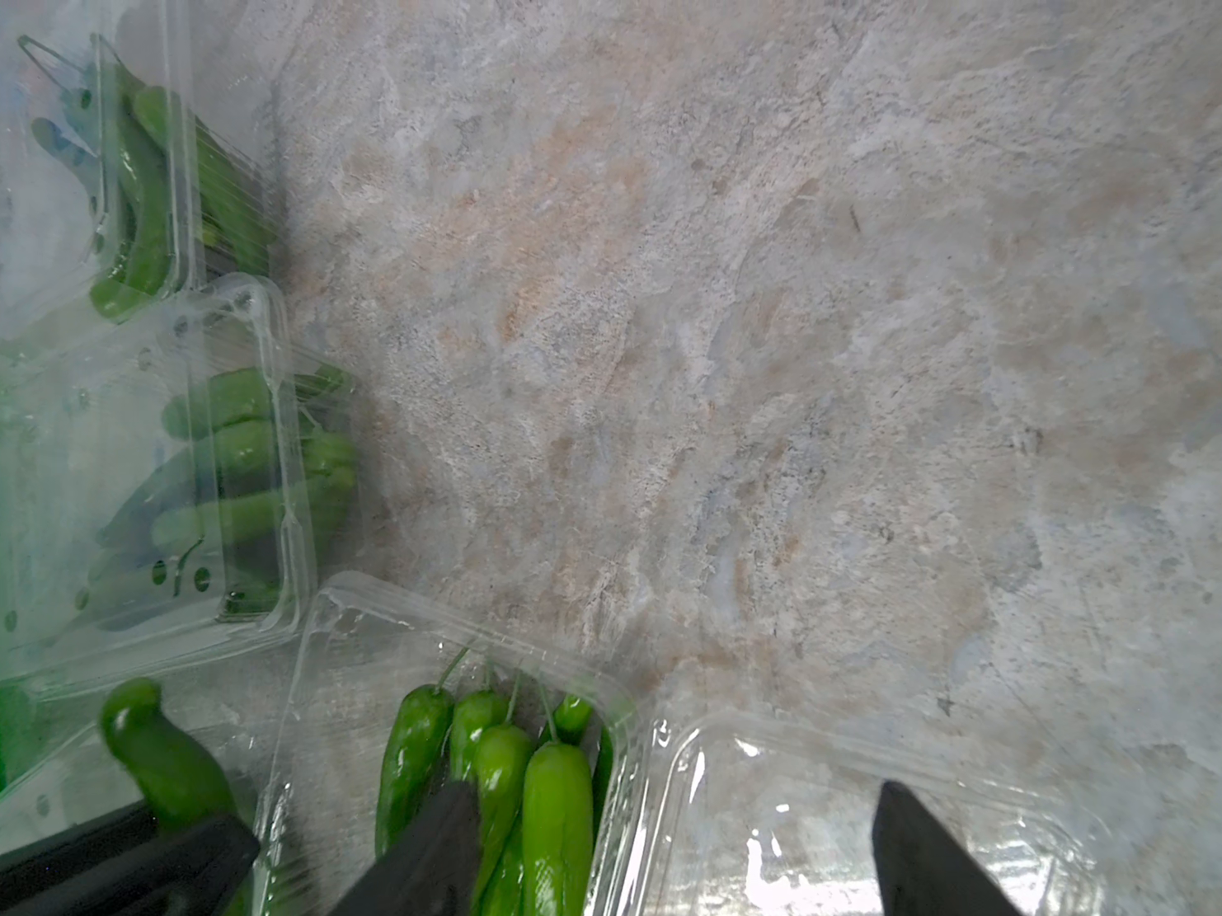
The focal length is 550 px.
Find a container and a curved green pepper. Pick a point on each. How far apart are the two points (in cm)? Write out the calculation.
Container: at (733, 888), depth ≈ 19.9 cm
Curved green pepper: at (557, 791), depth ≈ 18.9 cm
Gap in the image plane ≈ 7.1 cm
Depth gap = 19.9 − 18.9 = 1.0 cm
Distance = √(gap in the image plane² + depth gap²) = √(7.1² + 1.0²) = 7.2 cm
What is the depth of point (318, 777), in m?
0.263
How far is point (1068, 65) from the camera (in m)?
0.183
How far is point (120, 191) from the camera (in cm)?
23.5
